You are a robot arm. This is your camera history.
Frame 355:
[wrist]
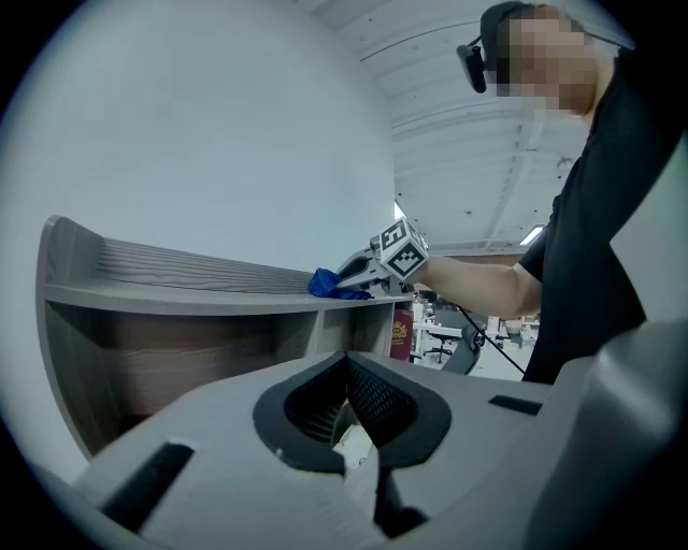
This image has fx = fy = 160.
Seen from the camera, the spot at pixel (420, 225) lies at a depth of 3668 mm.
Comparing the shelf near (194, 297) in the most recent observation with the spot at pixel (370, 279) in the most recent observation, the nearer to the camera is the shelf near (194, 297) in the most recent observation.
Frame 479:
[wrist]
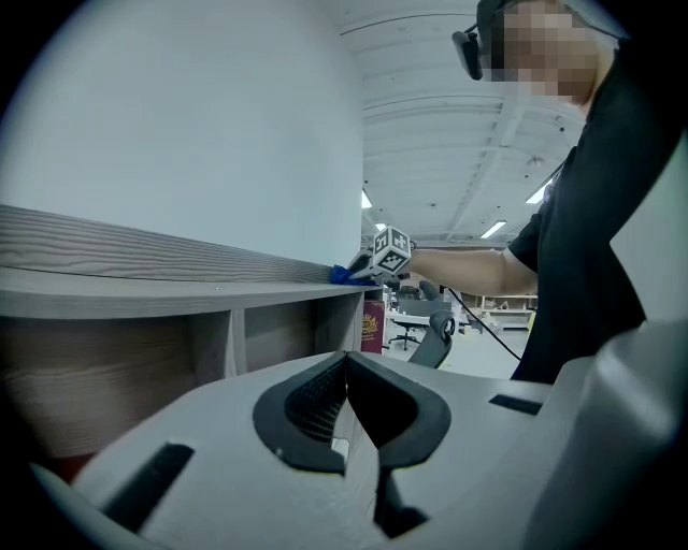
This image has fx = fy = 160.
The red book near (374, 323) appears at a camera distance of 545 mm.
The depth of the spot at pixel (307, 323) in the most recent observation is 406 mm.
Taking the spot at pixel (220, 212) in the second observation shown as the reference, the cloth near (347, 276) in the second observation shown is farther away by 261 mm.
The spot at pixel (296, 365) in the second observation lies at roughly 89 mm from the camera.
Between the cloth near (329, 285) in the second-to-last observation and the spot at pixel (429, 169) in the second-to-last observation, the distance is 2292 mm.
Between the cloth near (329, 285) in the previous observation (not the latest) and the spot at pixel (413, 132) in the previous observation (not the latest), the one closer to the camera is the cloth near (329, 285) in the previous observation (not the latest).
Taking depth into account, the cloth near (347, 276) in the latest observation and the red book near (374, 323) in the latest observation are 209 mm apart.
